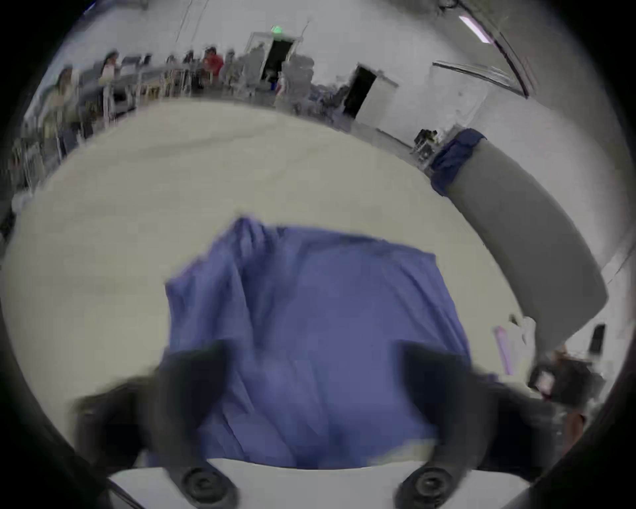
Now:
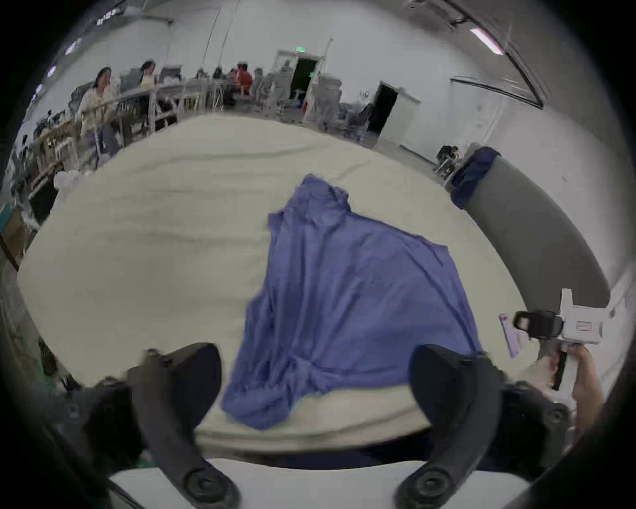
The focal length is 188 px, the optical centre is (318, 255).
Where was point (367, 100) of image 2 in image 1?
[343, 82]
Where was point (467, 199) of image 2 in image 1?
[449, 184]
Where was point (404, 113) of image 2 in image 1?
[382, 96]
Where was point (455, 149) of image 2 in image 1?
[434, 133]
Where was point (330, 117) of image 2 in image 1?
[302, 98]
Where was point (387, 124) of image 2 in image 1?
[363, 107]
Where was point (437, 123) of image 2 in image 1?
[416, 107]
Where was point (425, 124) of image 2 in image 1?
[403, 108]
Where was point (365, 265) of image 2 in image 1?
[300, 297]
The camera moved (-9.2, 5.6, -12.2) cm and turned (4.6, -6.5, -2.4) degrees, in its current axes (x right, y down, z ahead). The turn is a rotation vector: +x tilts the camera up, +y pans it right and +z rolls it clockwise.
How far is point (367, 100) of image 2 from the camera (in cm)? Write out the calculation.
Match in image 1: (343, 82)
Lens distortion: too large to triangulate
Depth by eye ≈ 499.8 cm
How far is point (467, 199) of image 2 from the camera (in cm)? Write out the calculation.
Match in image 1: (449, 184)
Lens distortion: too large to triangulate
Depth by eye ≈ 103.9 cm
